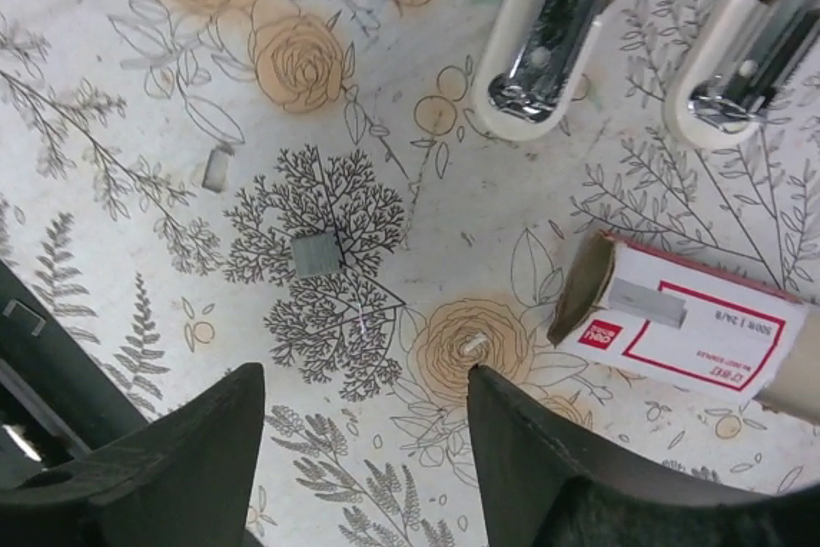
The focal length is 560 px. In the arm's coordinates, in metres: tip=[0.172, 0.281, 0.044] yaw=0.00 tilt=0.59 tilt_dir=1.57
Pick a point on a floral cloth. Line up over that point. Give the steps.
Floral cloth: at (77, 86)
Where the gripper would land: (366, 330)
Gap right in the picture ≈ -0.085 m
Gap up in the picture ≈ 0.077 m
Picture right, in the arm's axes = (cos(yaw), sin(yaw)) = (cos(0.00), sin(0.00)) = (1.000, 0.000)
Picture up, in the arm's axes = (-sin(yaw), cos(yaw)) = (0.000, 1.000)
Move = gap right × picture right + gap up × picture up = -0.085 × (1.000, 0.000) + 0.077 × (0.000, 1.000) = (-0.085, 0.077) m
Goal = tip + move = (0.172, 0.281) + (-0.085, 0.077) = (0.087, 0.358) m
Distance to move = √((-0.085)² + 0.077²) = 0.115 m
Lined up to begin with (within 0.02 m)? 0.115 ≥ 0.02, so no
